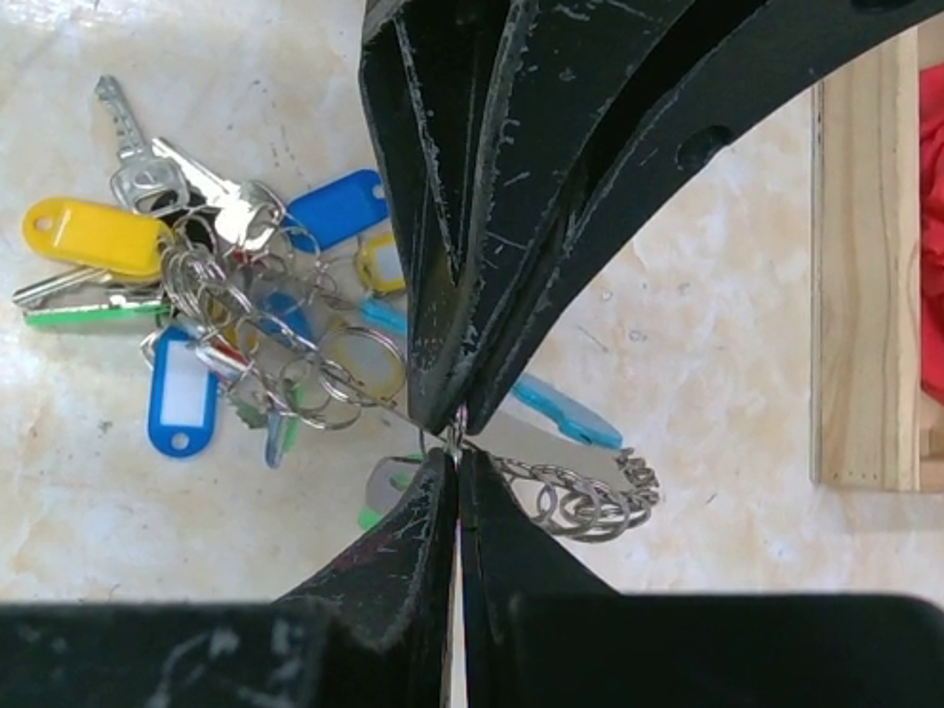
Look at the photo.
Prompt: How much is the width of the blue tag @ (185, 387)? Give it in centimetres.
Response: About 2.2 centimetres, judging by the image.

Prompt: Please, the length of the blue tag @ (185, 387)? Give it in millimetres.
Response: Probably 42 millimetres.

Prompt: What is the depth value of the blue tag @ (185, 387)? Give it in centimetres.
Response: Depth: 26.7 centimetres.

